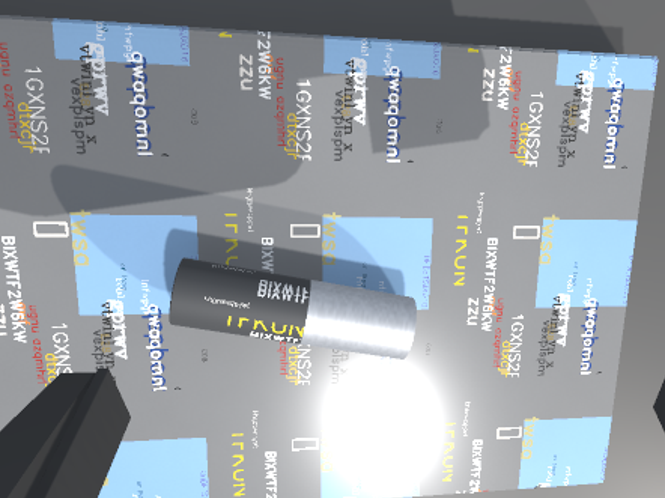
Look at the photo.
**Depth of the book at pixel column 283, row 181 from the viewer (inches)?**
6.5 in.

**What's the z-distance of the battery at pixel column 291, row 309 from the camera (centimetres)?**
The battery at pixel column 291, row 309 sits about 15.4 cm away.

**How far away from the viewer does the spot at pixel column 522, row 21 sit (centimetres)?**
Depth: 18.1 cm.

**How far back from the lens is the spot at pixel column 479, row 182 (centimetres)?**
It's roughly 17.0 cm from the lens.

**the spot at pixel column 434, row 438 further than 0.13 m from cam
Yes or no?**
Yes

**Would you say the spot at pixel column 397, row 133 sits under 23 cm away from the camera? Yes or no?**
Yes

